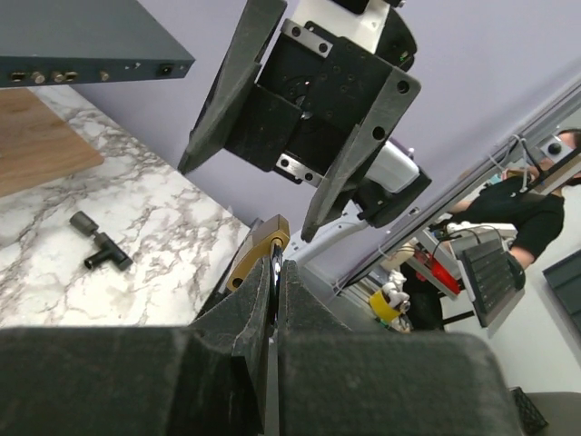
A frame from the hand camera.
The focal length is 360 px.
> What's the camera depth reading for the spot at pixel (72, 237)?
612 mm
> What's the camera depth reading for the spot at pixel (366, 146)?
206 mm
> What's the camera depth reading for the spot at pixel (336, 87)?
225 mm
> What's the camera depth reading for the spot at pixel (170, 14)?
761 mm
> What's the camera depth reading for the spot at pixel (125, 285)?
618 mm
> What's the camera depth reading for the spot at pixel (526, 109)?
716 mm
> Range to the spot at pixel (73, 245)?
604 mm
